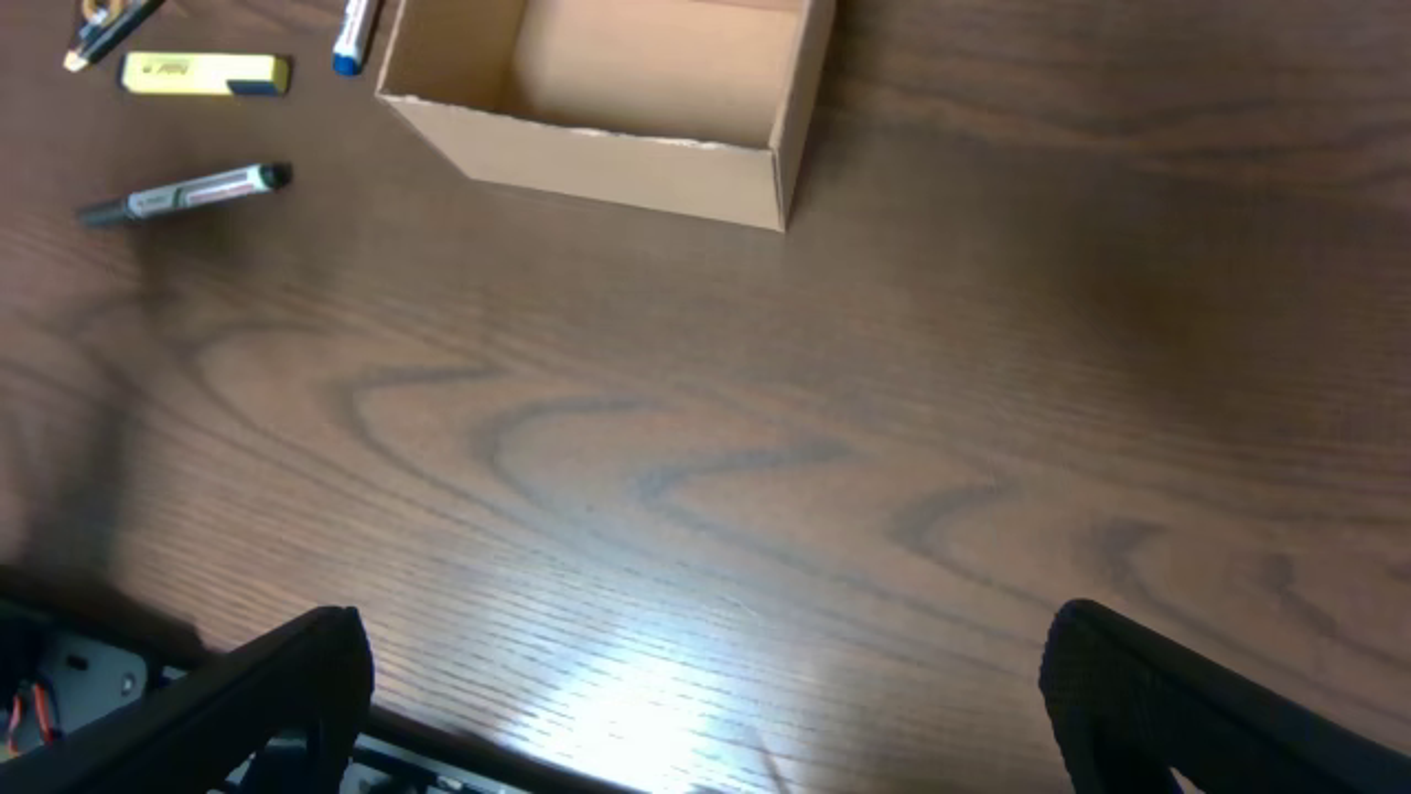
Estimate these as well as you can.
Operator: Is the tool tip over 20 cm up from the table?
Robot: yes
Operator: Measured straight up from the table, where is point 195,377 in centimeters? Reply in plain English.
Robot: Its height is 0.0 cm.
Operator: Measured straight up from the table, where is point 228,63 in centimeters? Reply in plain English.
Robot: Its height is 1.6 cm.
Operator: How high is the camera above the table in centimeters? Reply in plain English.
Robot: The camera is at 38.4 cm.
